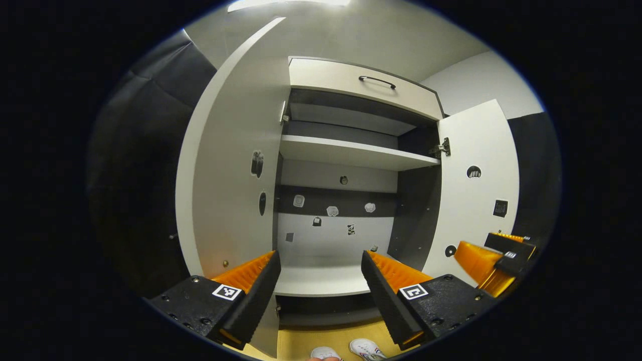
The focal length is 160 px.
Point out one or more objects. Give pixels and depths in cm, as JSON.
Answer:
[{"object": "dark handle", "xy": [377, 80], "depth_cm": 36.6}, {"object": "shoe cabinet", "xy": [351, 153], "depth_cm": 42.6}]

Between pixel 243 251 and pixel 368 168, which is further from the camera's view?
pixel 368 168

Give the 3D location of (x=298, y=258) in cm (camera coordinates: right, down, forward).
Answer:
(-9.0, 34.4, 57.4)

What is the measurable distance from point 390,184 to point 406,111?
36.8cm

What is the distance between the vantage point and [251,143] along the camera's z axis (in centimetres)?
15.8

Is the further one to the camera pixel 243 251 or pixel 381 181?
pixel 381 181

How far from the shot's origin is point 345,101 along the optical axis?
395 mm

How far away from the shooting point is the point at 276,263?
0.127 m

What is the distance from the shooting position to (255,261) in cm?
11.2

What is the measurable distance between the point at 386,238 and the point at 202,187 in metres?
0.728

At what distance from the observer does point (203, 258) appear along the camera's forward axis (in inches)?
2.74

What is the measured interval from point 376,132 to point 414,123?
20.2cm

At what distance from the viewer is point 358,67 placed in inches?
14.39

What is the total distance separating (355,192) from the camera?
2.067ft

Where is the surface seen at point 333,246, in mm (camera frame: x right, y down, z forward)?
(52, 298, 609)

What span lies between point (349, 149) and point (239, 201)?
1.022 ft

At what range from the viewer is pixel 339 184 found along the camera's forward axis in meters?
0.624

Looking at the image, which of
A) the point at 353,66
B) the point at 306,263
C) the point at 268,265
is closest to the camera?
the point at 268,265
